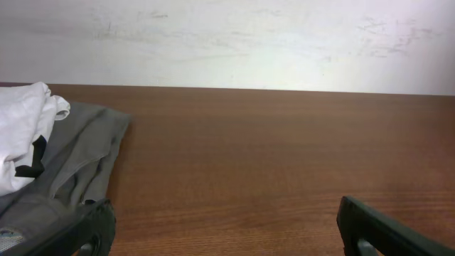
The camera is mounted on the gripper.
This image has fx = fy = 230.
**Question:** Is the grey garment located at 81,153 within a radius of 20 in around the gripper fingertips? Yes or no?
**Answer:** Yes.

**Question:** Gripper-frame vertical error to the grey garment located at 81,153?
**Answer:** 3.4 in down.

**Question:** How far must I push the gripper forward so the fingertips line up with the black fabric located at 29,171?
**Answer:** 5.0 in.

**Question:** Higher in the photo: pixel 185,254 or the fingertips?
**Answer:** The fingertips.

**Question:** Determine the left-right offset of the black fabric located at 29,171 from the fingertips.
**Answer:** 8.3 in to the left.

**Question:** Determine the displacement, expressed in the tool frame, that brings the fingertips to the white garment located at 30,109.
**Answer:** 9.7 in to the left, 1.3 in down, 7.7 in forward.

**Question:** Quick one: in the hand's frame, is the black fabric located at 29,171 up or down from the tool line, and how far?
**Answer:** 3.0 in down.

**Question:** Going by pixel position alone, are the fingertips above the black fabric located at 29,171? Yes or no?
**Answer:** No.

